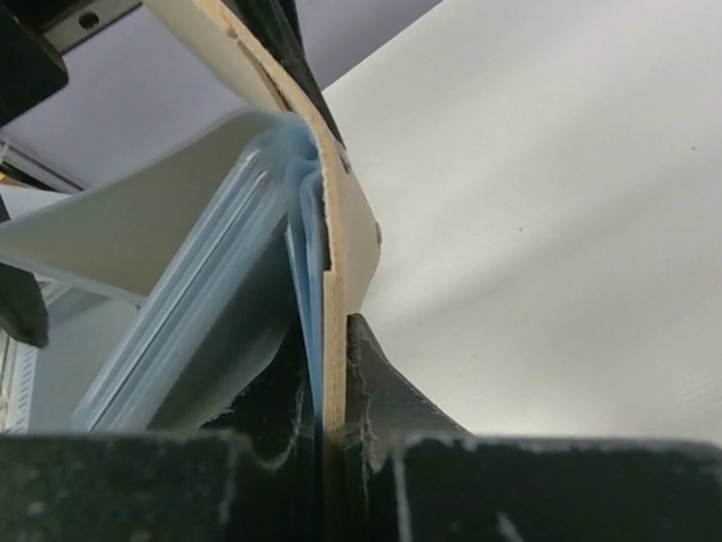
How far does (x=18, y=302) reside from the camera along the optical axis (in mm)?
147

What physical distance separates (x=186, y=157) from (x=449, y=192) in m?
0.411

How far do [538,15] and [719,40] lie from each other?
6.25 inches

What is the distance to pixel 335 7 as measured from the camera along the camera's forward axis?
0.642 m

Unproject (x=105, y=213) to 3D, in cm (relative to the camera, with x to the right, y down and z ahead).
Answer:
(-5.2, -1.2, 11.9)

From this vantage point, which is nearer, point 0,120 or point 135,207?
point 135,207

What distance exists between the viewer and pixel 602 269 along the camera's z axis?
1.331ft

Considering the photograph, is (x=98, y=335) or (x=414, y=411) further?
(x=98, y=335)

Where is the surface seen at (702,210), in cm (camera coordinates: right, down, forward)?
(21.7, -3.9, 38.5)

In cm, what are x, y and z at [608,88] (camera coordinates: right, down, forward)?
(19.1, -14.1, 46.2)

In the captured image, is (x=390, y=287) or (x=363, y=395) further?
(x=390, y=287)

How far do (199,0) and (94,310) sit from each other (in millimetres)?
719

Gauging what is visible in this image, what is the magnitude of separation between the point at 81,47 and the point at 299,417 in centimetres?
65.5

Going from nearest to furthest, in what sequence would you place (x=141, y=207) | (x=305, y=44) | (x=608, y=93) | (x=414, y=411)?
(x=414, y=411) → (x=141, y=207) → (x=608, y=93) → (x=305, y=44)

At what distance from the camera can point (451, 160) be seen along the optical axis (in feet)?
1.706

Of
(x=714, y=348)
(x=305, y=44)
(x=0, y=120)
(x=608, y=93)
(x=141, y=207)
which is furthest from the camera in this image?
(x=305, y=44)

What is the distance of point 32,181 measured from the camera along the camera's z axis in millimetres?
710

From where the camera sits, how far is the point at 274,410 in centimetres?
8.6

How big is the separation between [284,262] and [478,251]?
1.249ft

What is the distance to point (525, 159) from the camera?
1.569 ft

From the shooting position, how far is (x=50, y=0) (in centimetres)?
17.2

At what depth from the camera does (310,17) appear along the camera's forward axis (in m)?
0.644

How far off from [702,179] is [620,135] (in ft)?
0.226
